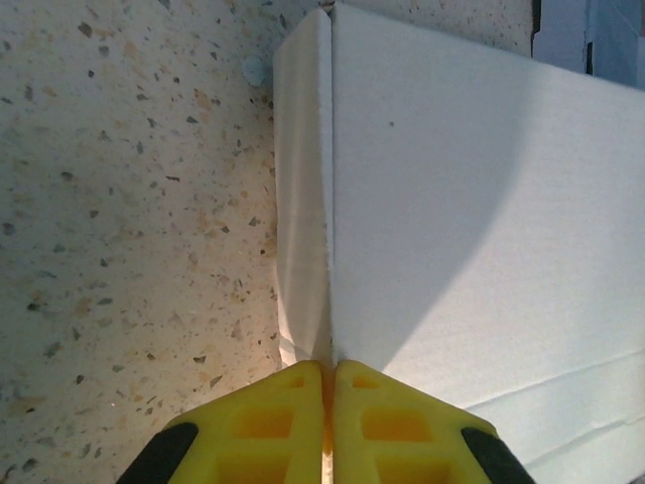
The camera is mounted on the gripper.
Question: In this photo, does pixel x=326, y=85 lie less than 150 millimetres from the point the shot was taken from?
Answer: Yes.

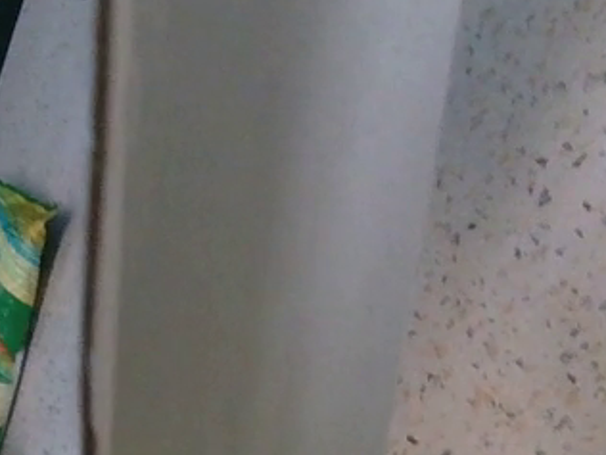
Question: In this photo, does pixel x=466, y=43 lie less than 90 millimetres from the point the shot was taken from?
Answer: No.

